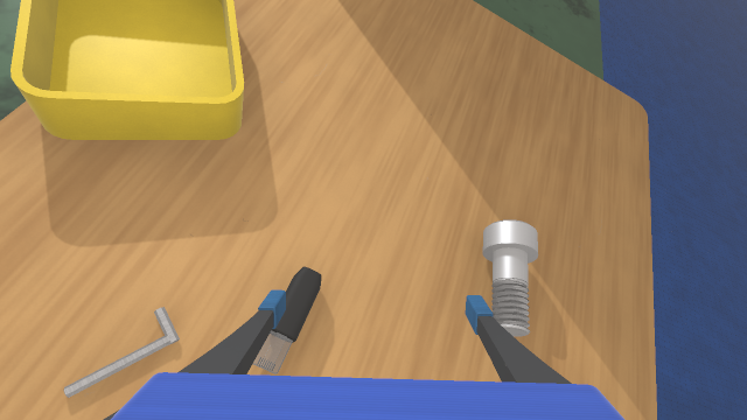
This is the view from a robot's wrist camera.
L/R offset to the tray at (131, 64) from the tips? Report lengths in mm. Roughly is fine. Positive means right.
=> -136
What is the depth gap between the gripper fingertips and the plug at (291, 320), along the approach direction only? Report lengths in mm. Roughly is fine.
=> 11
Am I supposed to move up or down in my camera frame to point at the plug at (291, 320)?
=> down
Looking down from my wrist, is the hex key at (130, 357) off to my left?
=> Yes.
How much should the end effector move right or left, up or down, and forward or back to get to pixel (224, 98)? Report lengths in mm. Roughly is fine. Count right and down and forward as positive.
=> [-75, -87, 46]
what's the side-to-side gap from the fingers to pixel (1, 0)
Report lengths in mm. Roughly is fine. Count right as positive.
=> -202
